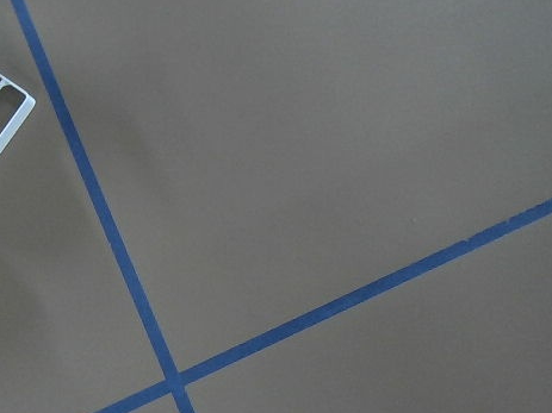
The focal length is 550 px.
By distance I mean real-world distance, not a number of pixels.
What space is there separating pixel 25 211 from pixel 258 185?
176 mm

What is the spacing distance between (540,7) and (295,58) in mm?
193

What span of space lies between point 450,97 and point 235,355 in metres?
0.250

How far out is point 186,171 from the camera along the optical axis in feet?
1.364

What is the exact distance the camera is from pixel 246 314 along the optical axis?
0.399 metres

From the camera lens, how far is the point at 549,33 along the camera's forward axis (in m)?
0.437

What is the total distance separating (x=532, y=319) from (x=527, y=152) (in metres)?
0.122

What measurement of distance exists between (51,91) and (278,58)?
6.99 inches

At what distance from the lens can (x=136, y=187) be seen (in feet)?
1.355

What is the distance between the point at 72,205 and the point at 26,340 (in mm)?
105

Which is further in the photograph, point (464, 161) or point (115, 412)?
point (464, 161)

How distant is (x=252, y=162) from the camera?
16.44 inches

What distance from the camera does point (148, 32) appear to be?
1.422ft

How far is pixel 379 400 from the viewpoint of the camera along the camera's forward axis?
0.390m

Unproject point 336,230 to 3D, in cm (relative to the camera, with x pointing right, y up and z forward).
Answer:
(4.4, -1.8, 41.0)

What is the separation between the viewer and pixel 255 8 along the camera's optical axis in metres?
0.438

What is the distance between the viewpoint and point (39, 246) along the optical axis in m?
0.405

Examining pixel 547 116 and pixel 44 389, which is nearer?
pixel 44 389

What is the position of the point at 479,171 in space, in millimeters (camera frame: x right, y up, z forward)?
(150, 25, 418)

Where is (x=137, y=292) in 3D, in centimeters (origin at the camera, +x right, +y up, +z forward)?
(-10.1, -6.3, 40.0)

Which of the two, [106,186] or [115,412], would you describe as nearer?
[115,412]
